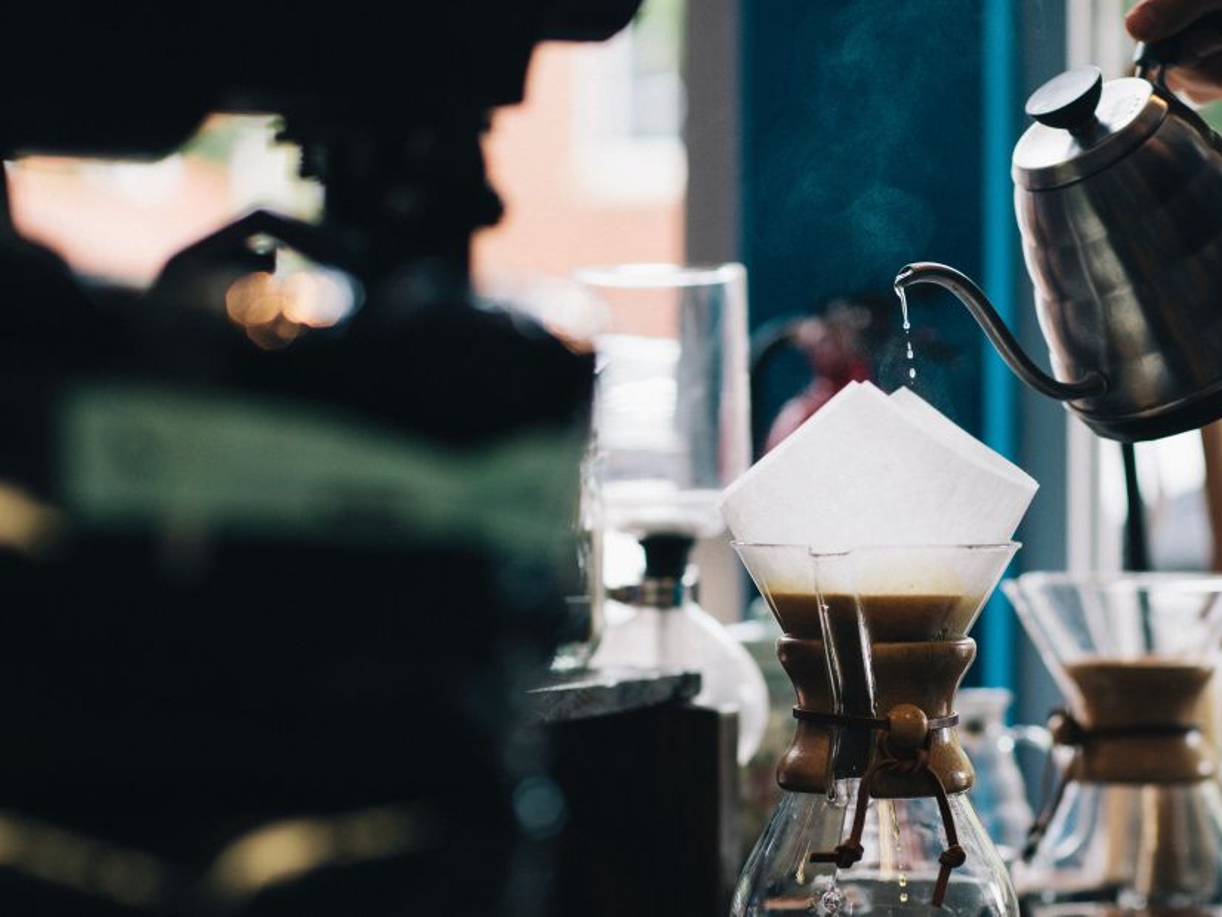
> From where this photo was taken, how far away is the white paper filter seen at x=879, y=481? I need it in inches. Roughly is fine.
47 inches.
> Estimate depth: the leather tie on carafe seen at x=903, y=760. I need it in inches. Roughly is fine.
46 inches.
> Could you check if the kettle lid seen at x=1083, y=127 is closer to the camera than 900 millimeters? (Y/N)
N.
